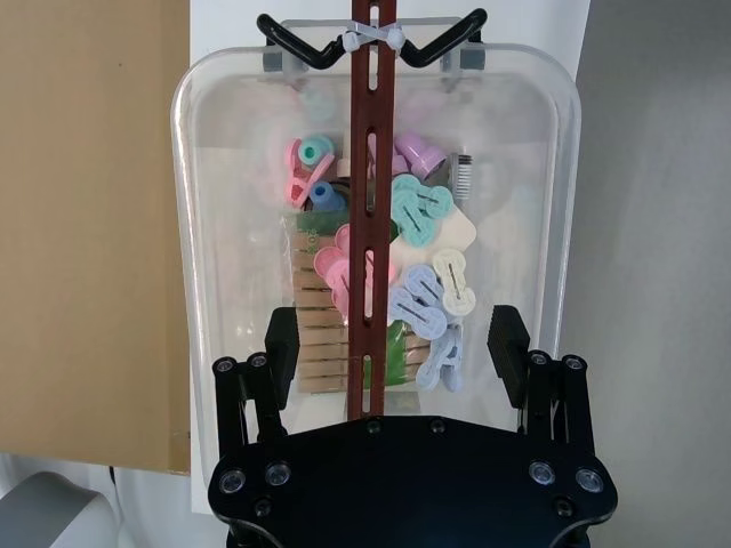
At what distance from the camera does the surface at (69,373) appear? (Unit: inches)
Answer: 18.5 in.
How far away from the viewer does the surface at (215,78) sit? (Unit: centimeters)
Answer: 22.9 cm, roughly.
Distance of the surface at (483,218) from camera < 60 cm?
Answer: Yep
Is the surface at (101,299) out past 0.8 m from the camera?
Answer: Nope
